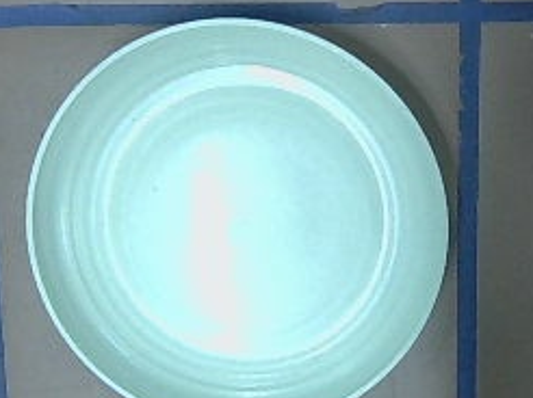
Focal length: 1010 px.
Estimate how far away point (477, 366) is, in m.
0.51
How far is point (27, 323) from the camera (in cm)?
51.2
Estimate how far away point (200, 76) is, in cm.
47.8
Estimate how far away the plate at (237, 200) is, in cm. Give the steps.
Real size ~ 19.8 cm
Opposite edges: (29, 224), (447, 224)
Size in the image = 447 - 29 = 418 px
Distance from the camera = focal length * real size / size in the image = 1010 * 19.8 / 418 = 47.8 cm
